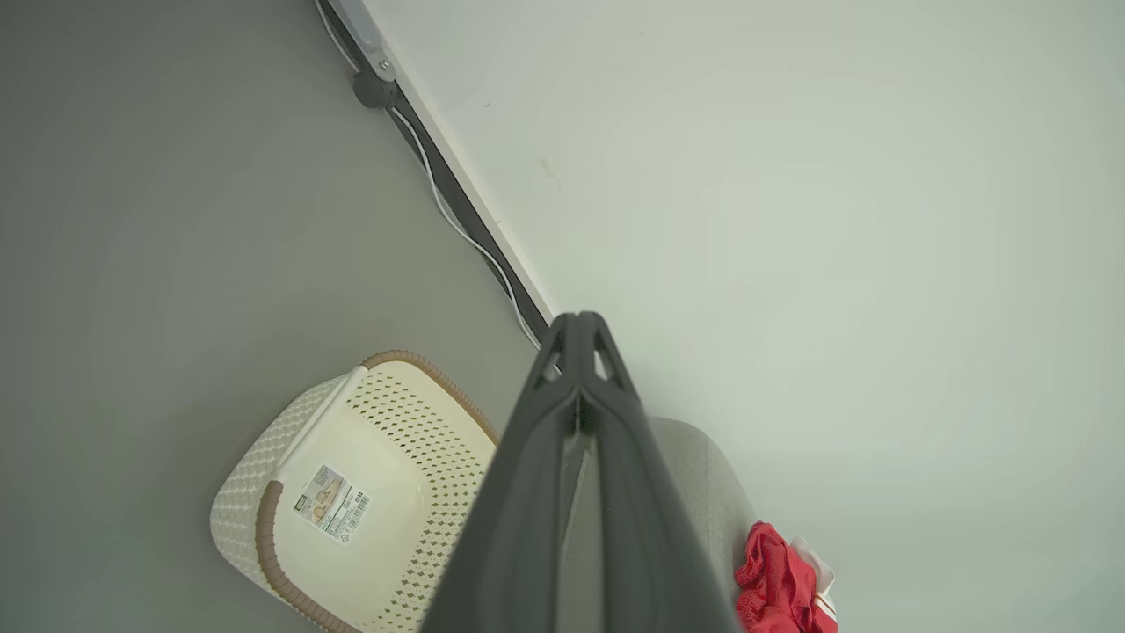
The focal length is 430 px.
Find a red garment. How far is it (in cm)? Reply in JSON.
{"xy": [775, 578], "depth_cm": 51.3}
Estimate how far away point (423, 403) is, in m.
0.445
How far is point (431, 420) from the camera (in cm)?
46.5
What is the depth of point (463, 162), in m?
0.646
